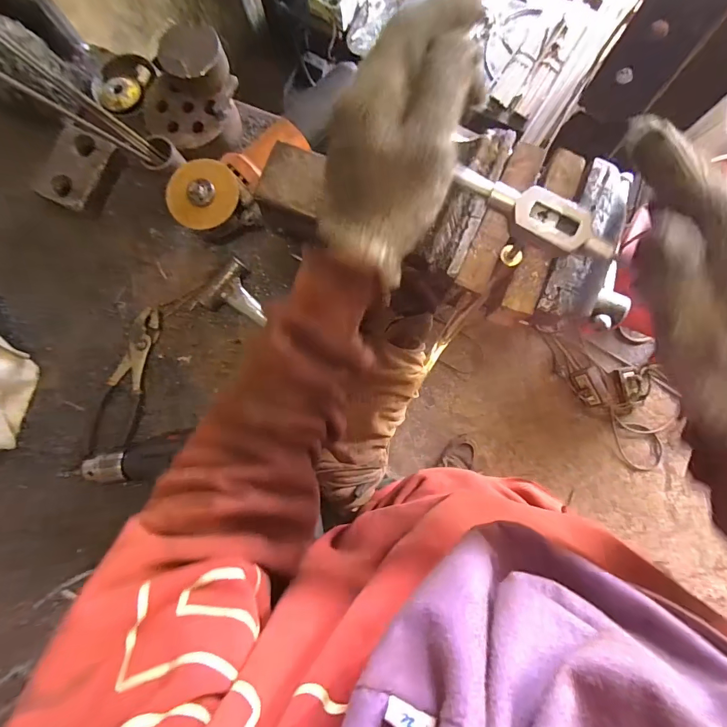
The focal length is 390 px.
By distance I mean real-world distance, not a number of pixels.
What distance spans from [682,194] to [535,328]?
111.3 cm

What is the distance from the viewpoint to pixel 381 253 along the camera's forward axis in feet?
0.797

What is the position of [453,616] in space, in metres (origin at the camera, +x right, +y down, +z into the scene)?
(0.040, 0.114, 0.178)

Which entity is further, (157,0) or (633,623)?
(157,0)

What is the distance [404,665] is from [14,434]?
529 mm

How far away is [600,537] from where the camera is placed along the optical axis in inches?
13.61

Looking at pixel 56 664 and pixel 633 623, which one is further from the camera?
pixel 633 623

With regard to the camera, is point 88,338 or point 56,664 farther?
point 88,338

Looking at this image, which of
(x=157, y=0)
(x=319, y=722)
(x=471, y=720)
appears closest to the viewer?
(x=471, y=720)

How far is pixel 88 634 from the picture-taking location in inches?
7.19

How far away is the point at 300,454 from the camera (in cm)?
28.7

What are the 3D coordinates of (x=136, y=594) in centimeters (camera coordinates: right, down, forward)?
(-11.2, 11.5, 19.6)

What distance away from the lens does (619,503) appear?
3.963 feet

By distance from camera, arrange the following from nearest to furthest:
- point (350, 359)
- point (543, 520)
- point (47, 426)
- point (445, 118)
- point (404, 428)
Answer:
point (445, 118) < point (350, 359) < point (543, 520) < point (47, 426) < point (404, 428)

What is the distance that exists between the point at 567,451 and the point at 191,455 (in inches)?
50.00

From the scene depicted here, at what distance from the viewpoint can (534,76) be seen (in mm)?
958

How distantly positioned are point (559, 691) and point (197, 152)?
0.559 metres

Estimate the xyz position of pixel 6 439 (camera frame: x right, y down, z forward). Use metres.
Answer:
(-0.433, 0.093, 0.478)

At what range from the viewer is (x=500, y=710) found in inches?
5.81

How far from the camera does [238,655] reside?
19.9 centimetres

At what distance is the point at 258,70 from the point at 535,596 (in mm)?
1439

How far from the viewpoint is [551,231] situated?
234 mm

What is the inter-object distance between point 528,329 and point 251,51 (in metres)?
1.165
